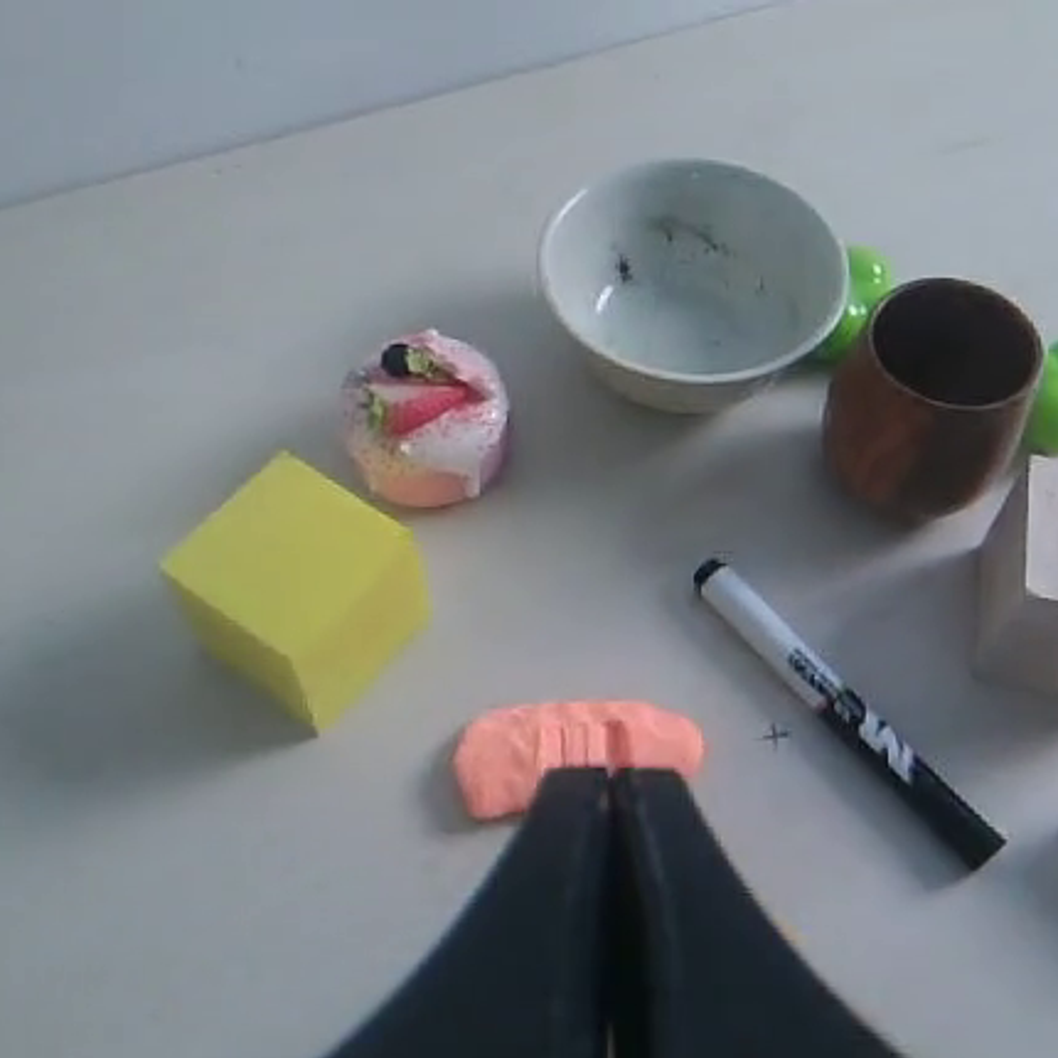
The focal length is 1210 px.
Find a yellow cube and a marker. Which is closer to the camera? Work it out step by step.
Yellow cube: at (301, 589), depth ≈ 39.6 cm
Marker: at (803, 670), depth ≈ 44.1 cm
Depths: 39.6 < 44.1
Closer: yellow cube
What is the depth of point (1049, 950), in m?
0.404
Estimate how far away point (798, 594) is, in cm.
47.5
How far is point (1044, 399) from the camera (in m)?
0.499
